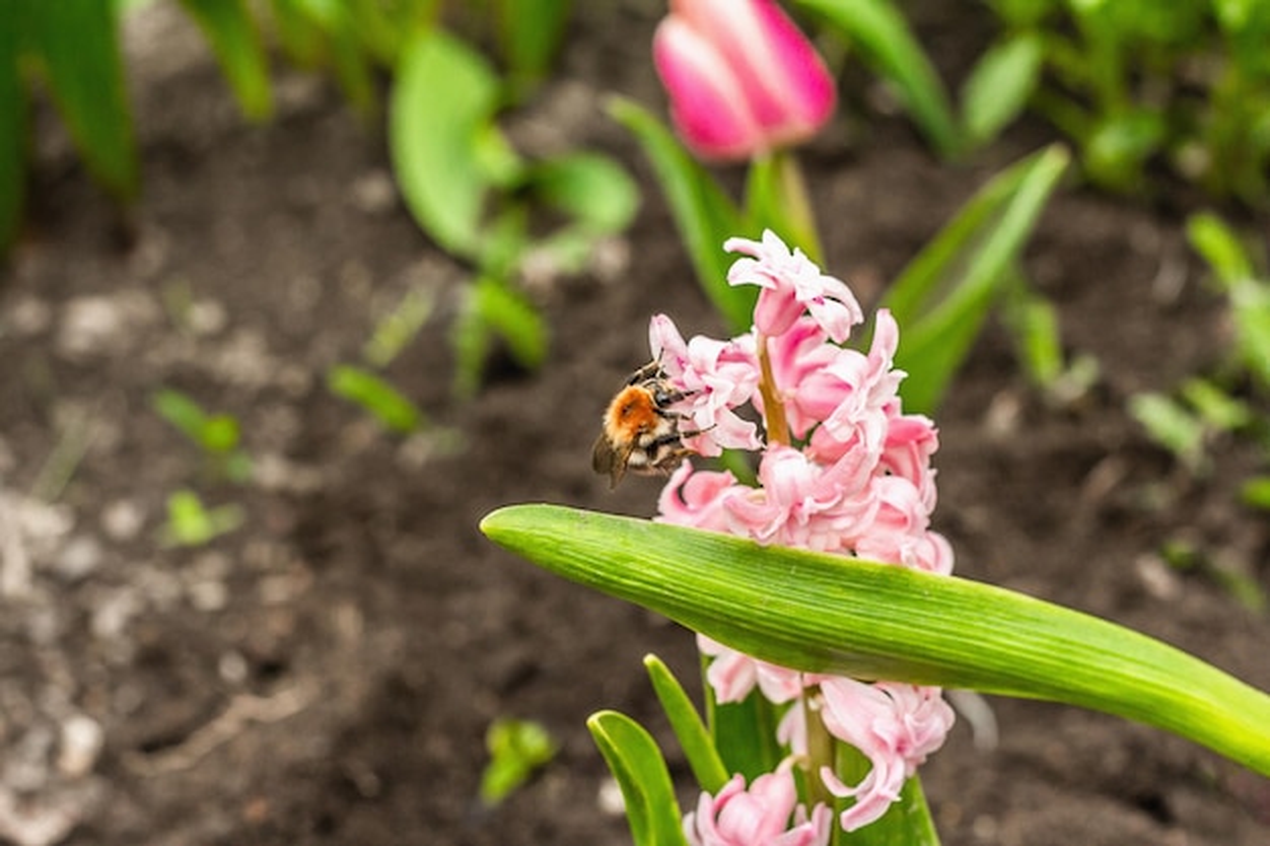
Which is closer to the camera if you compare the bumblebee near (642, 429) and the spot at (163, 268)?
the bumblebee near (642, 429)
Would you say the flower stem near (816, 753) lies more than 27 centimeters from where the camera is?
yes
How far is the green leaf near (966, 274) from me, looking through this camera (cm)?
48.9 centimeters
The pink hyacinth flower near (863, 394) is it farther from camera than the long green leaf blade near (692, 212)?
no
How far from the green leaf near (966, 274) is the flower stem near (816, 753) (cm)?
17.2 centimeters
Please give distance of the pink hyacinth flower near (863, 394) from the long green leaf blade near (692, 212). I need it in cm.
18.9 centimeters
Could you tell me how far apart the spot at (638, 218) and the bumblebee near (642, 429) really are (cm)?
31.4 centimeters
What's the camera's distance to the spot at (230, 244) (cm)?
65.8 centimeters
